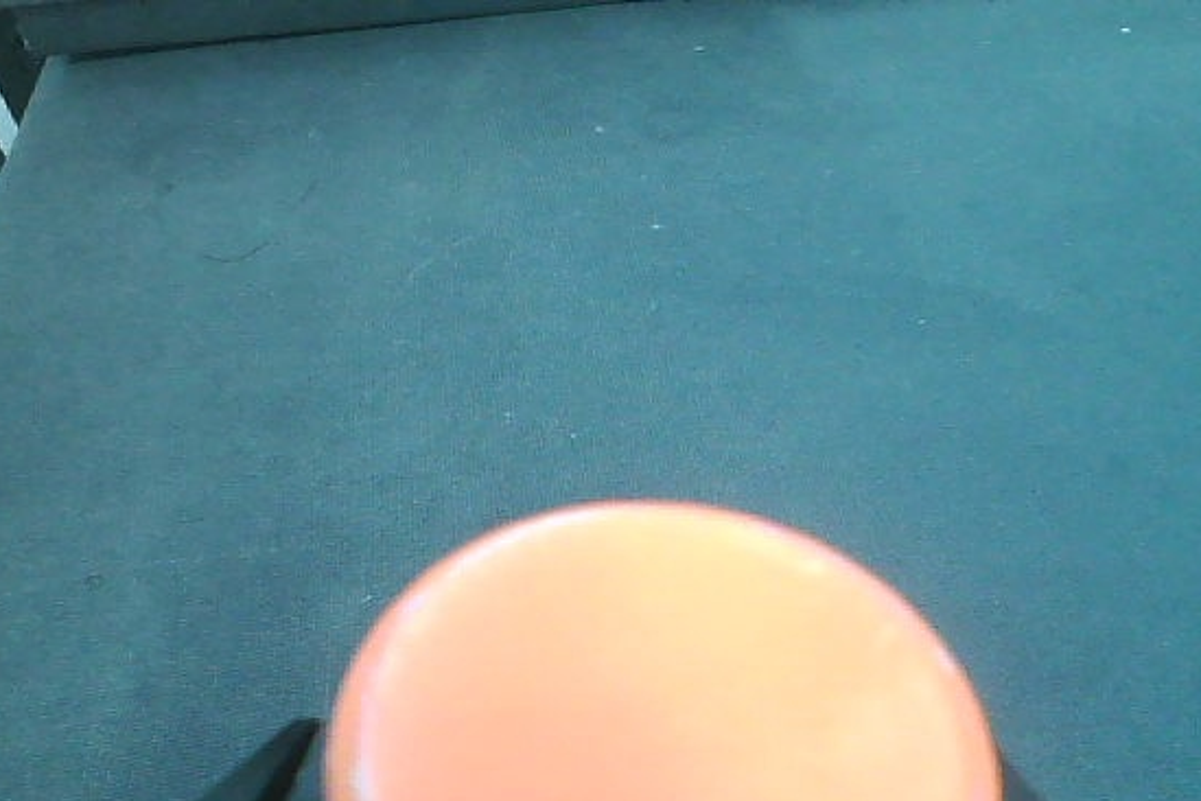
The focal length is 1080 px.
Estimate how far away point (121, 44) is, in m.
0.680
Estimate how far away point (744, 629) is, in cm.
8.6
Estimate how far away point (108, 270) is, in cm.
69.7
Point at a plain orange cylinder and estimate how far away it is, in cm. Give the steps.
Location: (663, 756)
Endpoints: (324, 775), (1000, 775)
Size in the image = 1000 - 324 = 676 px
Actual size ~ 4.8 cm
Distance = focal length * actual size / size in the image = 1080 * 4.8 / 676 = 7.7 cm
